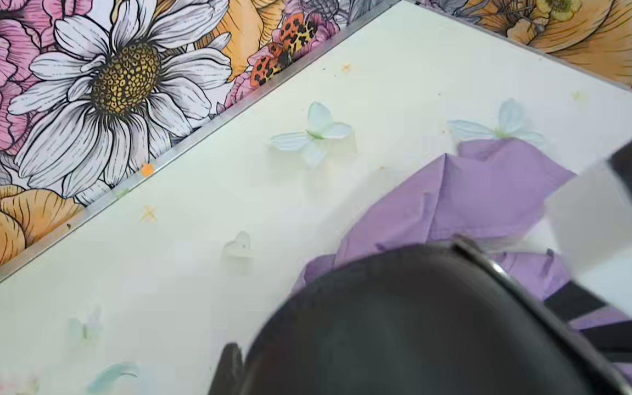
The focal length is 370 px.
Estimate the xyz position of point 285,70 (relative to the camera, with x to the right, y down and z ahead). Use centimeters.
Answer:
(-5.6, -21.0, 63.2)

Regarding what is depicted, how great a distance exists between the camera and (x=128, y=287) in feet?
1.402

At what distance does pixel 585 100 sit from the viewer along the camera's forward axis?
558 millimetres

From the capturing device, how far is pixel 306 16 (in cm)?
61.0

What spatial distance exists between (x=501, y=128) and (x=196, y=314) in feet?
1.483

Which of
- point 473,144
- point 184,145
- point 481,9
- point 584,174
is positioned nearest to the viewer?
point 584,174

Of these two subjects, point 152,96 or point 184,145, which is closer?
point 152,96

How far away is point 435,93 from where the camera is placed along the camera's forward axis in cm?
58.0

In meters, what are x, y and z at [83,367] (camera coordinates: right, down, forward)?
(-0.252, 0.172, 0.382)

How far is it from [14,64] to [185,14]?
20.5 centimetres

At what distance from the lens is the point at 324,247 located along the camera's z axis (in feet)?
1.490

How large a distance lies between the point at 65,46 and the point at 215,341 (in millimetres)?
344

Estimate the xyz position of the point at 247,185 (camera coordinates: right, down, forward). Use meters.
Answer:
(-0.097, -0.016, 0.502)

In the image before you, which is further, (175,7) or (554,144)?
(554,144)

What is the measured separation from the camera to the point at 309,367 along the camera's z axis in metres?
0.063

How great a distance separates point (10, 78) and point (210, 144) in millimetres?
265

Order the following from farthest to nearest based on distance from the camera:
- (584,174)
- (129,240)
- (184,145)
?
1. (184,145)
2. (129,240)
3. (584,174)

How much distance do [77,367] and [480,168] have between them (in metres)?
0.498

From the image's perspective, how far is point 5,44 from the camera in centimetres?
31.1

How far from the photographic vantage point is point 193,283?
1.412 ft

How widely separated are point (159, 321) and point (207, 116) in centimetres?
30.2

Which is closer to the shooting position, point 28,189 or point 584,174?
point 584,174

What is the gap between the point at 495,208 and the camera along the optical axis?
17.94 inches
